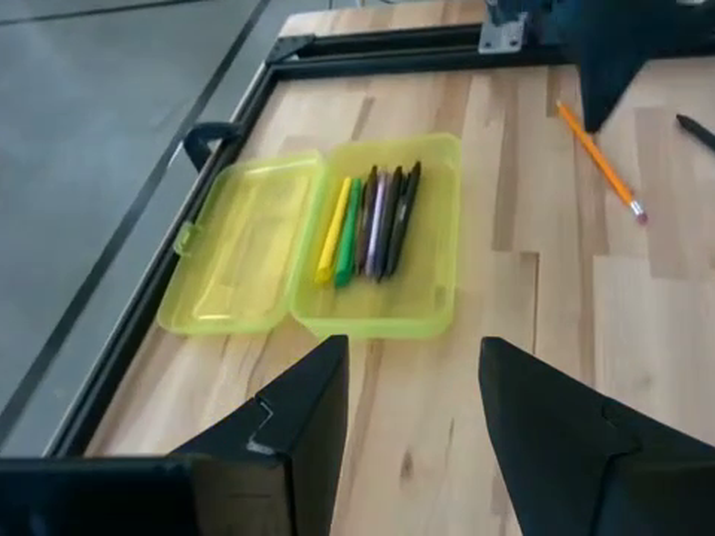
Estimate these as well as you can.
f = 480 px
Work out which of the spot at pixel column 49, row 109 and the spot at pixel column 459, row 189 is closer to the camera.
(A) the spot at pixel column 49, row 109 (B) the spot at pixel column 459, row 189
(B) the spot at pixel column 459, row 189
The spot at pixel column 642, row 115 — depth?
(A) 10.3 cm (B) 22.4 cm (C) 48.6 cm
(C) 48.6 cm
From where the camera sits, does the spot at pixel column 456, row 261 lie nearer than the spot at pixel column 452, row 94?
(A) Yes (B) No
(A) Yes
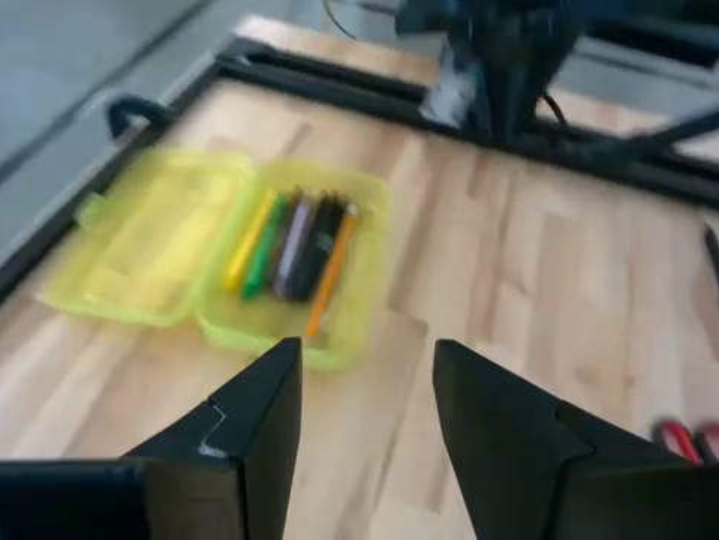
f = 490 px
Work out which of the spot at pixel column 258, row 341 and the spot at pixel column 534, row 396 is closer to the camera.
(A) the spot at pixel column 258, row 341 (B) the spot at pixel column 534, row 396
(B) the spot at pixel column 534, row 396
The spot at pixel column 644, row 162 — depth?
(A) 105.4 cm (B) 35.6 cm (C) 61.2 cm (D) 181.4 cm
(C) 61.2 cm
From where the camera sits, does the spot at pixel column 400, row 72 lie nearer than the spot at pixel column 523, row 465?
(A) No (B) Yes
(A) No
